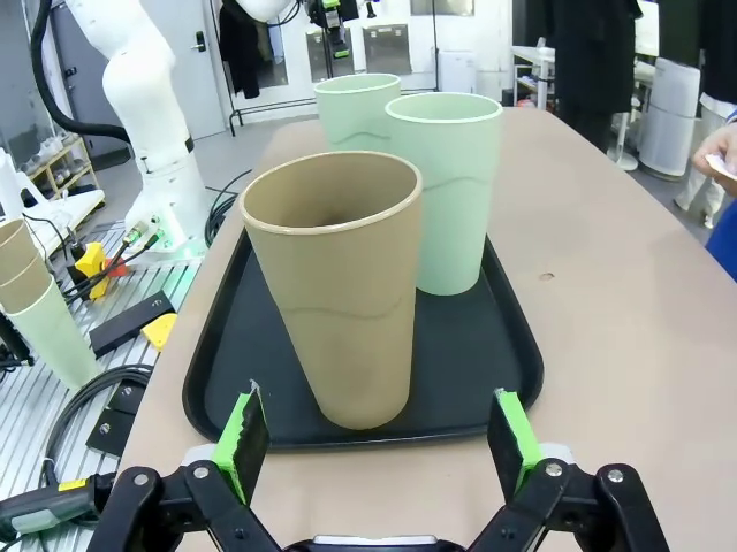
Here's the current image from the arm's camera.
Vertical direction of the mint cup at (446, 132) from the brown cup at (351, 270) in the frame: up
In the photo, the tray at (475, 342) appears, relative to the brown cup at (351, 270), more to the right.
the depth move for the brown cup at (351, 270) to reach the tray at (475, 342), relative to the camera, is farther
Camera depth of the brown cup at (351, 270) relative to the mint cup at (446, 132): closer.
